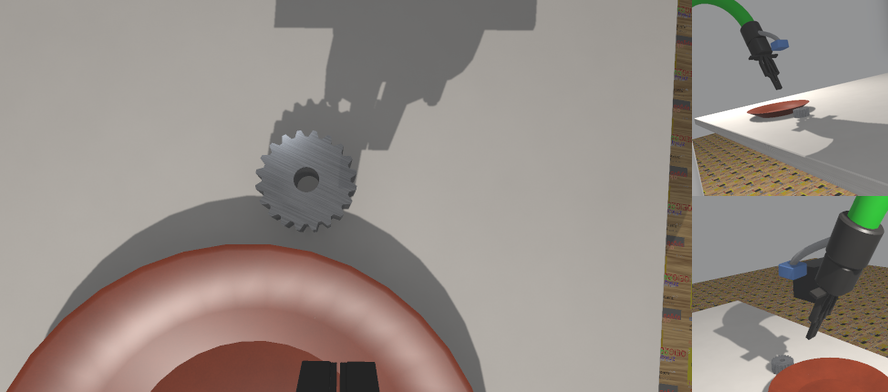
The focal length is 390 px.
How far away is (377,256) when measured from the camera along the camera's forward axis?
0.664 ft

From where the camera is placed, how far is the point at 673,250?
1.097 metres

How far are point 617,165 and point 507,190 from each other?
64mm

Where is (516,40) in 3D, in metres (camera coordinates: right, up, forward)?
(0.096, 0.088, 0.222)

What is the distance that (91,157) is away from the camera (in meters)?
0.203

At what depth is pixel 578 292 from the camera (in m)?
0.204

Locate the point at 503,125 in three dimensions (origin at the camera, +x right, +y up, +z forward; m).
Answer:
(0.086, 0.038, 0.215)

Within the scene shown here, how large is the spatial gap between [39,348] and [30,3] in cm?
17.9

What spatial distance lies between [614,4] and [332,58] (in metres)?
0.166

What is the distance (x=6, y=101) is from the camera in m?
0.205

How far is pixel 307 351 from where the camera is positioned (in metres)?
0.191

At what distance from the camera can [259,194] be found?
0.204 meters

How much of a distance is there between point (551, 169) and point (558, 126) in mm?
25

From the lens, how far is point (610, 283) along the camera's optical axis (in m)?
0.206

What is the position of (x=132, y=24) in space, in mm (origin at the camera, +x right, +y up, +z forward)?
(-115, 92, 214)

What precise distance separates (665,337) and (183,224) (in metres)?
1.342

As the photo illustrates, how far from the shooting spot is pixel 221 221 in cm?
20.1
